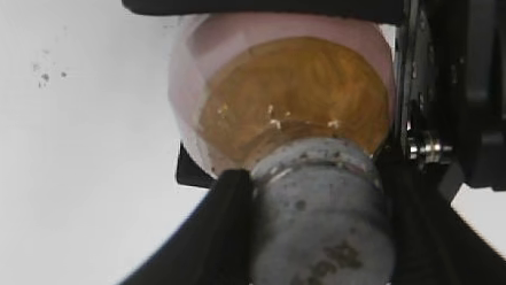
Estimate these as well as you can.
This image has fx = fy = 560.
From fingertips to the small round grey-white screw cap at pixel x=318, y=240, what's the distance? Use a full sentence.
The separation between the fingertips and the small round grey-white screw cap at pixel x=318, y=240 measures 1.9 cm.

